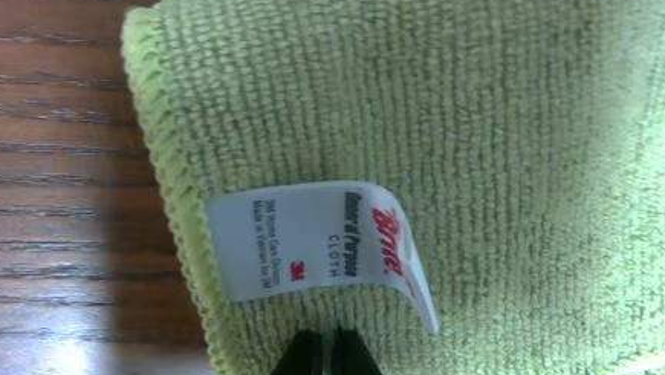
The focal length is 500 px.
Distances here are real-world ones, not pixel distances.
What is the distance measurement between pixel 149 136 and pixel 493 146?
5.3 cm

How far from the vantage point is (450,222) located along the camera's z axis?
83mm

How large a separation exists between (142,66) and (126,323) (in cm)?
5.2

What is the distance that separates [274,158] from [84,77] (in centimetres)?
3.9

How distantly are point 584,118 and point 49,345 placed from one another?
10.3 centimetres

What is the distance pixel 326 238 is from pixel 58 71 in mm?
54

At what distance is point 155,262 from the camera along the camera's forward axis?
0.093 m

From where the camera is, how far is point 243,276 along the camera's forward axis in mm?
81

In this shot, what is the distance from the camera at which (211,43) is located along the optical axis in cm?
6.9

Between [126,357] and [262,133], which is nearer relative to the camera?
[262,133]

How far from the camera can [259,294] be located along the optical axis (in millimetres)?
83

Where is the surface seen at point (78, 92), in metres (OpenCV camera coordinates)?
(-0.044, -0.017, 0.085)

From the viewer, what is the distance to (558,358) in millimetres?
94

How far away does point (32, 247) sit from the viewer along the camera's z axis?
0.088 metres

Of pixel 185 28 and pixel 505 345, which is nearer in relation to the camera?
pixel 185 28

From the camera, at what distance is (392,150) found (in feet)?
0.255

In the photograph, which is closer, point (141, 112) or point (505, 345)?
point (141, 112)

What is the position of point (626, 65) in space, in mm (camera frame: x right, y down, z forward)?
(46, -19, 78)

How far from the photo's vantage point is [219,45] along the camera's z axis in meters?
0.069

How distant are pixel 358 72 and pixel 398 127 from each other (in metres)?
0.011

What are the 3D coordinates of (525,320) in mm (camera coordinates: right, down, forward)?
(35, 24, 91)
